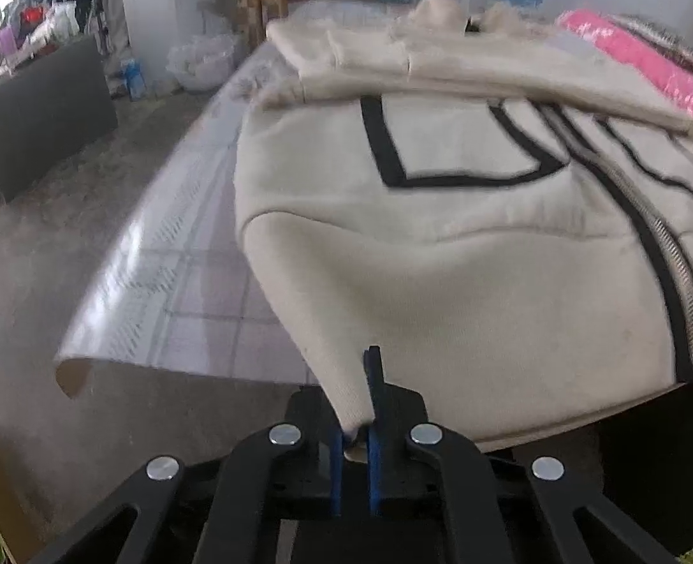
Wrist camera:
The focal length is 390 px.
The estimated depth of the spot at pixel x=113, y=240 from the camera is 88 centimeters.
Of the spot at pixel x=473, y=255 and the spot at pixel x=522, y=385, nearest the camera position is the spot at pixel x=522, y=385.
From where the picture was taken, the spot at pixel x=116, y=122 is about 125 centimeters away.
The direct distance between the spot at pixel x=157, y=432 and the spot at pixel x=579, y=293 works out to 65 centimeters.
